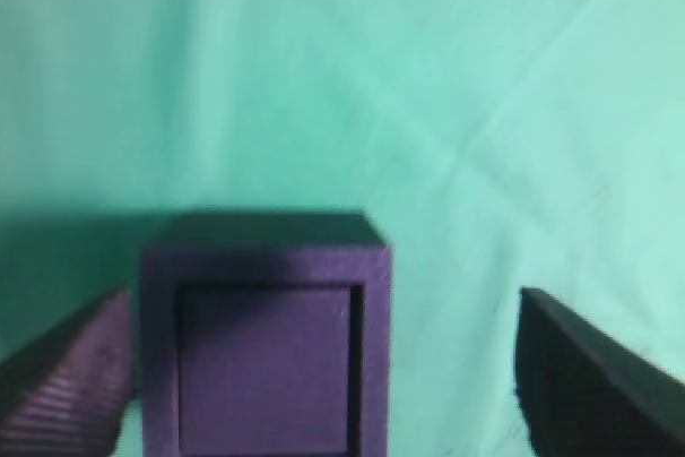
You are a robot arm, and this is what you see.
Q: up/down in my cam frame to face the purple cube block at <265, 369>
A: Down
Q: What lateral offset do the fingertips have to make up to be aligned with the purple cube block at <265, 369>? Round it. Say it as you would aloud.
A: Left: two centimetres
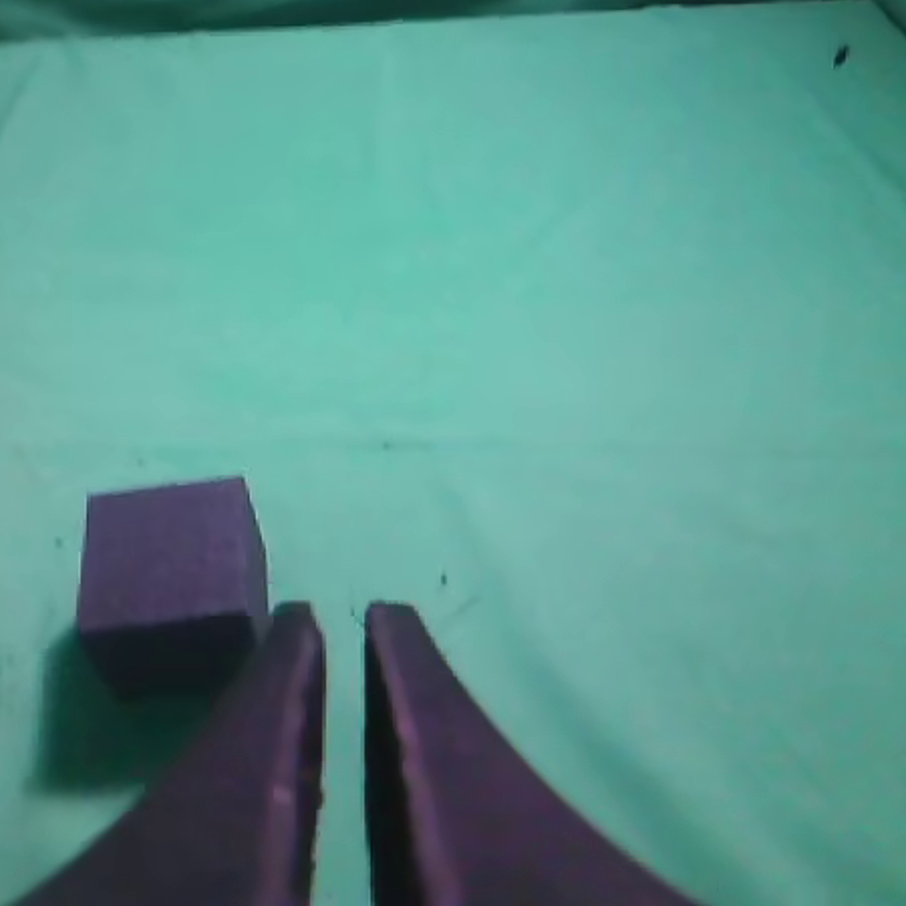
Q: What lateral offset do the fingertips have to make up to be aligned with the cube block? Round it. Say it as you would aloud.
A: Left: five centimetres
